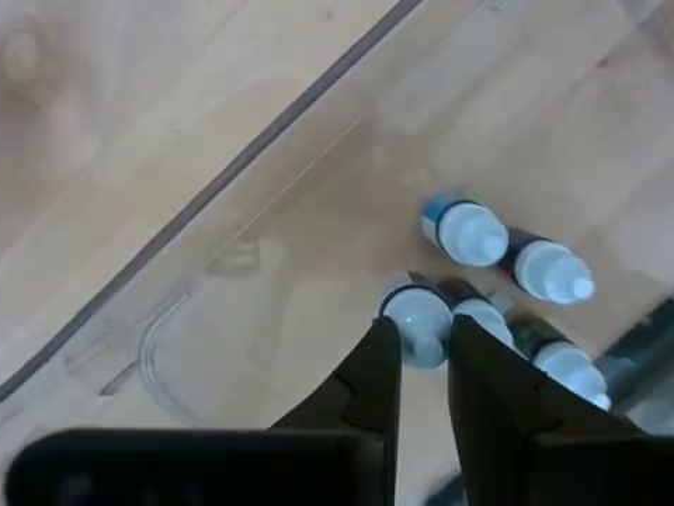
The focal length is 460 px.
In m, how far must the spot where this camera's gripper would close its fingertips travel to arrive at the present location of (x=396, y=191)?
0.07

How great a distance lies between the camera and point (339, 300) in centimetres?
17.2

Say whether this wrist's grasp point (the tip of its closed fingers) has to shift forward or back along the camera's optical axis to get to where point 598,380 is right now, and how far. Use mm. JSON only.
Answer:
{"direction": "forward", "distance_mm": 27}

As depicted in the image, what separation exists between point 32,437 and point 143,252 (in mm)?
88

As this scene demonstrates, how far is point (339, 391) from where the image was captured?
0.221 ft

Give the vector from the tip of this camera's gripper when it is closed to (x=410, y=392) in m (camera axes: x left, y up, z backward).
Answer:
(-0.013, -0.036, -0.072)

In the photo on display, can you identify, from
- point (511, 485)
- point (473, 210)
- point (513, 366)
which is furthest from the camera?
point (473, 210)

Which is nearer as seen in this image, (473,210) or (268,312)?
(473,210)

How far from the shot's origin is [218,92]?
0.508 ft

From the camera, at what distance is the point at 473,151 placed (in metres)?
0.16

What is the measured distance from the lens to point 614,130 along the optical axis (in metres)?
0.16

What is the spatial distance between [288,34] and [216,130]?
0.04 m

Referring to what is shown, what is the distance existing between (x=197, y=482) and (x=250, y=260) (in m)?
0.13

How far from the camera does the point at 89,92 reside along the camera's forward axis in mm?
154

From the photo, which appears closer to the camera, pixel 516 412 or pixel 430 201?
pixel 516 412

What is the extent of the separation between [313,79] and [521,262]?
0.09 meters

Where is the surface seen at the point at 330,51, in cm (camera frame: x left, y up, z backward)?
(0.2, 6.7, -15.3)

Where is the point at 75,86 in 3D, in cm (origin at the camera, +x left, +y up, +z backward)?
(8.5, 5.4, -15.3)

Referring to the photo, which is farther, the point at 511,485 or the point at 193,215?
the point at 193,215

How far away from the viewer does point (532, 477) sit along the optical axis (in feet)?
0.15

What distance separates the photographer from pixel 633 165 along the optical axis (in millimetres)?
163

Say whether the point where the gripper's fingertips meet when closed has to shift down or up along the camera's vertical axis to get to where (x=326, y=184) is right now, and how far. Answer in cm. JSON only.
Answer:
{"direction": "up", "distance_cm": 4.4}

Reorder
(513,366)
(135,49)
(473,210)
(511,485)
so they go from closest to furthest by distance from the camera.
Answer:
(511,485) → (513,366) → (473,210) → (135,49)

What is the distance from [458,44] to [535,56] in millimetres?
28

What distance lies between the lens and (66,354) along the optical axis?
174 mm

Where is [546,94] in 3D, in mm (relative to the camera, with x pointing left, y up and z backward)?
(-75, 56, -157)

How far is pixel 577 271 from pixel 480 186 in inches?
2.11
